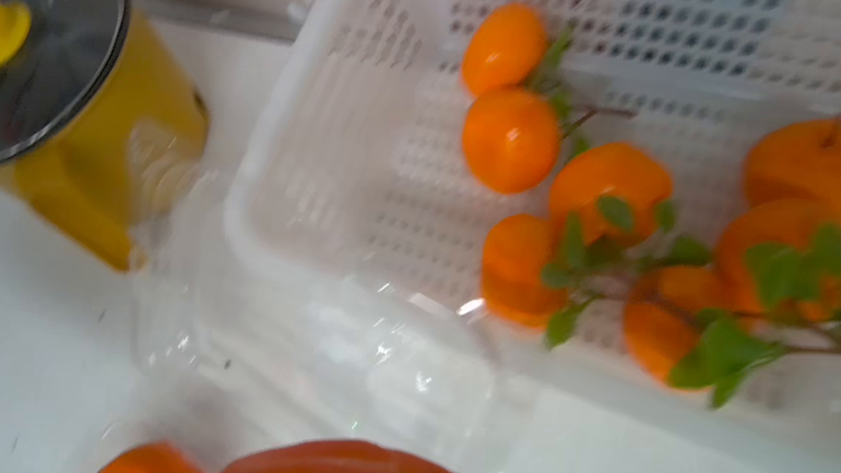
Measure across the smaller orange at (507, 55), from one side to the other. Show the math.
Actual span ≈ 4.3 cm
Edge pixels: (476, 28), (528, 74)
Span in the image = √((528 − 476)² + (74 − 28)²) = 69 px
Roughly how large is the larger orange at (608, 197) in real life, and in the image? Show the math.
Actual span ≈ 5.6 cm
Edge pixels: (585, 239), (636, 147)
Span in the image = √((636 − 585)² + (239 − 147)²) = 105 px
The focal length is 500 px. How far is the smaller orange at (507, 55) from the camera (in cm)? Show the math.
Distance from the camera = focal length × actual span / span in the image = 500 × 4.3 / 69 = 31.2 cm
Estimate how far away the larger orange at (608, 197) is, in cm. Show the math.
Distance from the camera = focal length × actual span / span in the image = 500 × 5.6 / 105 = 26.7 cm
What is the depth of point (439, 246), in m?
0.343
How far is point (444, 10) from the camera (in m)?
0.373
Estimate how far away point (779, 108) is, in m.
0.315
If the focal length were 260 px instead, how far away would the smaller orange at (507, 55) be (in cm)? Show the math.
Distance from the camera = focal length × actual span / span in the image = 260 × 4.3 / 69 = 16.2 cm
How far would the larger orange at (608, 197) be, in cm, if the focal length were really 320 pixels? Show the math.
Distance from the camera = focal length × actual span / span in the image = 320 × 5.6 / 105 = 17.1 cm
